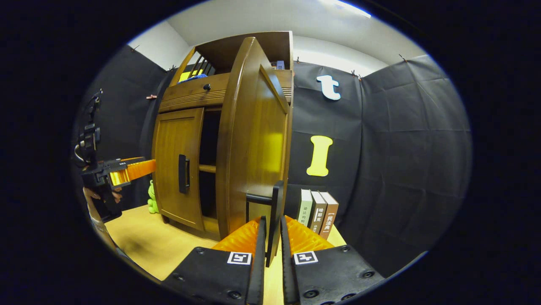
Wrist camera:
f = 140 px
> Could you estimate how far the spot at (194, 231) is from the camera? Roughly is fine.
About 50 centimetres.
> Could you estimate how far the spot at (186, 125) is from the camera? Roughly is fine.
About 40 centimetres.
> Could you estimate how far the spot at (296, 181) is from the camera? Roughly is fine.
About 96 centimetres.
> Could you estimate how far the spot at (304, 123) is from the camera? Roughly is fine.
About 92 centimetres.
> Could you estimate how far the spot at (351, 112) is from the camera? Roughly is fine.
About 88 centimetres.
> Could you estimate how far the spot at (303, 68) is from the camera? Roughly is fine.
About 92 centimetres.
